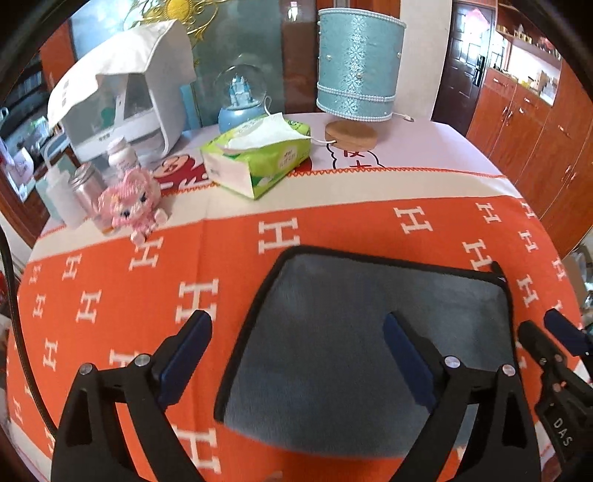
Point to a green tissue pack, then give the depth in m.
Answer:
[259, 156], 0.248 m

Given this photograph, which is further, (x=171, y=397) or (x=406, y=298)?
(x=406, y=298)

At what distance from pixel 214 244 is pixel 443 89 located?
3356 millimetres

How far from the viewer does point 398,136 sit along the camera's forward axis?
40.7 cm

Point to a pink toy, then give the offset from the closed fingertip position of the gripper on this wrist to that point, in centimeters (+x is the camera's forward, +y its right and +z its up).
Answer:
[133,204], offset (9.4, -19.7, 9.2)

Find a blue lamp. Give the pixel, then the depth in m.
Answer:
(359,70), 0.239 m

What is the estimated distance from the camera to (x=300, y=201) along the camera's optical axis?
0.938 feet

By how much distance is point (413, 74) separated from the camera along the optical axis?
0.389 m

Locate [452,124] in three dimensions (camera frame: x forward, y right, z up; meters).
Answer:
(2.023, 1.972, 1.595)

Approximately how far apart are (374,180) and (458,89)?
2.958m

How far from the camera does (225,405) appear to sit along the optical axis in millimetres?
130

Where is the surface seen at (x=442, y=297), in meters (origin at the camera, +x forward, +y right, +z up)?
(0.193, 0.149, -0.047)

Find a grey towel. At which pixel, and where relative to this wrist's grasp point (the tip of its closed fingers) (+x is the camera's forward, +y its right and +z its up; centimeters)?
(344, 333), offset (4.9, 4.2, -3.4)

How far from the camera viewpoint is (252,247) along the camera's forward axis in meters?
0.246

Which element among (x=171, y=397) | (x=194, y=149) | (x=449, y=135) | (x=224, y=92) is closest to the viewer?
(x=171, y=397)

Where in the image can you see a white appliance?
(125, 88)

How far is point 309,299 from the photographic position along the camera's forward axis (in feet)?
0.654

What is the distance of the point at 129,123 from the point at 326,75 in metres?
0.344

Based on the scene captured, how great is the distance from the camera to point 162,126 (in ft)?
1.052

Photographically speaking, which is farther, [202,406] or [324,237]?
[324,237]

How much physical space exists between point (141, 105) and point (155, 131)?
2.41 inches

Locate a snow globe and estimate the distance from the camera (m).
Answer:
(241, 96), 0.326 m

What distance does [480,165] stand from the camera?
0.366m
